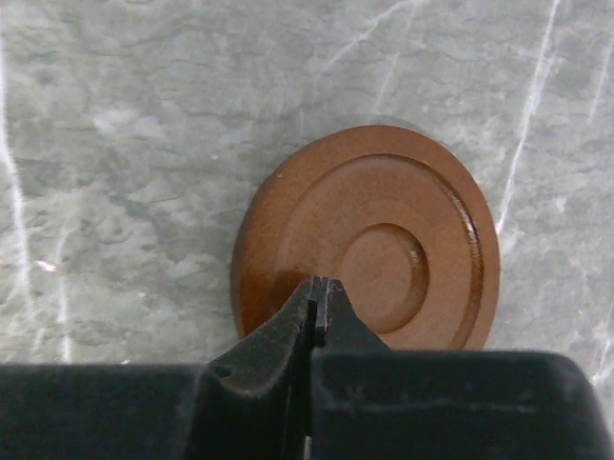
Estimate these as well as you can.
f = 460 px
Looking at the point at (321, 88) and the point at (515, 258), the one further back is the point at (515, 258).
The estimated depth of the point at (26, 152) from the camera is thirteen centimetres.
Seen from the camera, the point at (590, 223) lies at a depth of twenty-two centimetres.
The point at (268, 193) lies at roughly fifteen centimetres from the camera.
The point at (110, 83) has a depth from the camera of fourteen centimetres.
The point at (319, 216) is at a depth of fifteen centimetres.
